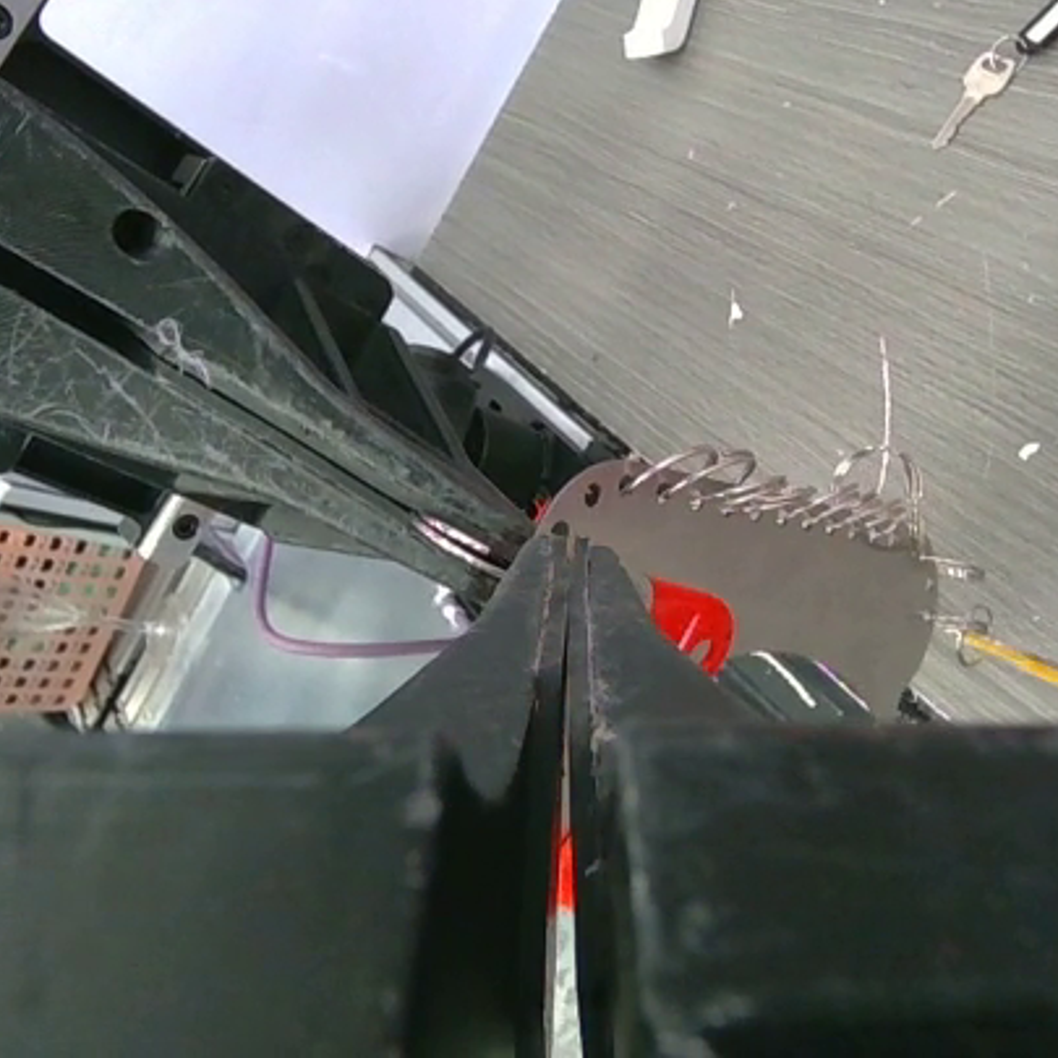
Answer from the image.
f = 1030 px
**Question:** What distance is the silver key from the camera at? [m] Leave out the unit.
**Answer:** 0.503

